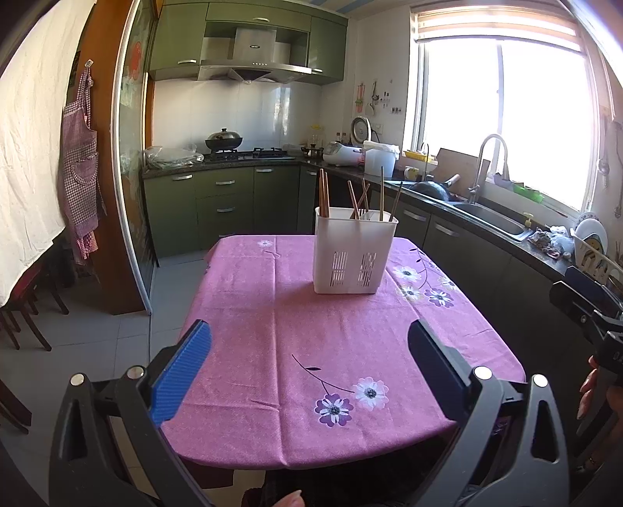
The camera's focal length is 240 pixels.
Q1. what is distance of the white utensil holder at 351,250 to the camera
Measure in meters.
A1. 0.422 m

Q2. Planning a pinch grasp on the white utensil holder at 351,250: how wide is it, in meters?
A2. 0.139 m

